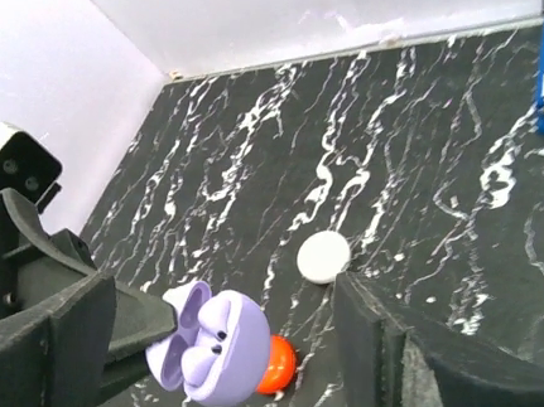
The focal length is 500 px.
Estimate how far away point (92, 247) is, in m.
0.706
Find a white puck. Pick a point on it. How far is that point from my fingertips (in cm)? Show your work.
Where the fingertips would meet: pixel (223, 281), depth ≈ 14.9 cm
White puck: pixel (323, 255), depth ≈ 44.5 cm
Ahead = object depth − fingertip depth = 44.5 − 14.9 = 29.6 cm
Right of the fingertips ≈ 7.3 cm
Down from the fingertips ≈ 1.0 cm
Total distance = √(ahead² + right² + down²) = √(29.6² + 7.3² + 1.0²) = 30.5 cm
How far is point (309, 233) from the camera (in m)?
0.488
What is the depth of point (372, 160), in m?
0.490
